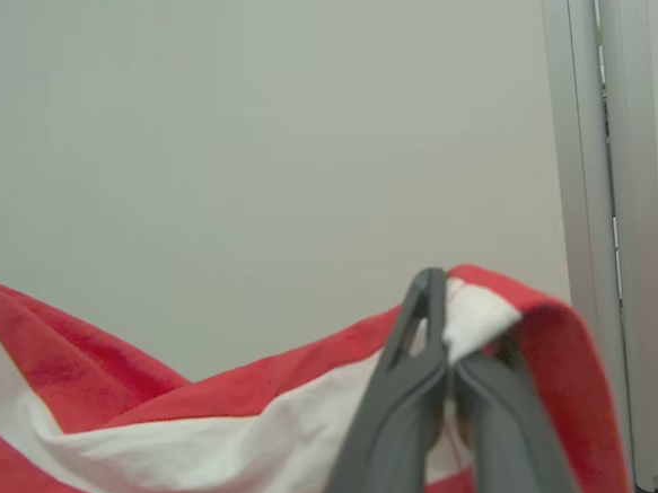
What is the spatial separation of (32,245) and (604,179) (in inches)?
28.06

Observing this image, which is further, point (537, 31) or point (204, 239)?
point (204, 239)

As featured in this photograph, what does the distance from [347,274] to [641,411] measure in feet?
0.925

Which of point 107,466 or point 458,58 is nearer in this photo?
point 107,466

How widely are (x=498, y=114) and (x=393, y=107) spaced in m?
0.095

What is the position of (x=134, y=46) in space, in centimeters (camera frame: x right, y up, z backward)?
(-19.9, 21.0, -64.1)

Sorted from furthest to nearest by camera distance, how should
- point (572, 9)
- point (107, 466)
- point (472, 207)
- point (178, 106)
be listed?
1. point (178, 106)
2. point (472, 207)
3. point (572, 9)
4. point (107, 466)

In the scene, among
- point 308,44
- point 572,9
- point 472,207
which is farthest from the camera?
point 308,44

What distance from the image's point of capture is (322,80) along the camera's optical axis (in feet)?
1.687

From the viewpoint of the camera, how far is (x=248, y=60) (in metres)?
0.558

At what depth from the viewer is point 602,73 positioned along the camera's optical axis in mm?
377

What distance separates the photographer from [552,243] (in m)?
0.411

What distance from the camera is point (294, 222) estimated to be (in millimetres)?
555

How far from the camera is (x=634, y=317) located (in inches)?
15.00

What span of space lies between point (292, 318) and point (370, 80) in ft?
0.798

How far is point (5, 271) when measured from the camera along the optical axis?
844mm

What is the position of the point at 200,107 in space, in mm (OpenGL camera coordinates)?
(-125, 140, -601)

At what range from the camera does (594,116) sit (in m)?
0.384

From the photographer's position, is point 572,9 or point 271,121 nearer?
point 572,9

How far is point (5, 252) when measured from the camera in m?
0.840

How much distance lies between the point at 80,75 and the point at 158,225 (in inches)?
7.67

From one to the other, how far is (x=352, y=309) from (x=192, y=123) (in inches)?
10.09

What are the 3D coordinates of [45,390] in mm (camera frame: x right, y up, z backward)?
(-101, -53, -225)
